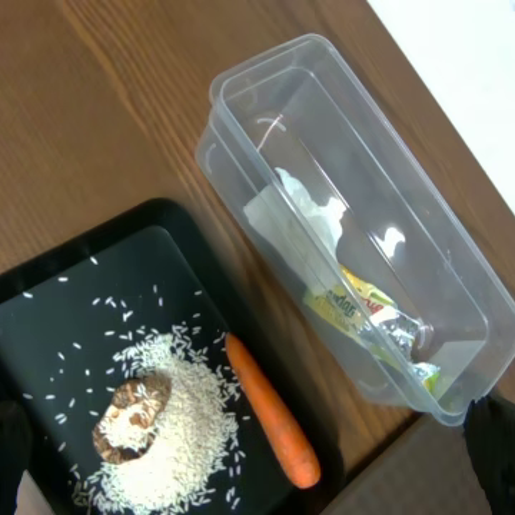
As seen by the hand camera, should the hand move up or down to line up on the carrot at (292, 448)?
Down
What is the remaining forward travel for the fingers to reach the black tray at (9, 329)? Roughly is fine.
211 millimeters
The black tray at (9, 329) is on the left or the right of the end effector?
Left
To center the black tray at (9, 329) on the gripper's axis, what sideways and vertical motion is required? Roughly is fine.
176 millimeters left, 125 millimeters down
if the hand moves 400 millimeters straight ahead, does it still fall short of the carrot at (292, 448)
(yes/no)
No
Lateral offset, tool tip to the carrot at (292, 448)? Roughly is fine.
34 millimeters right
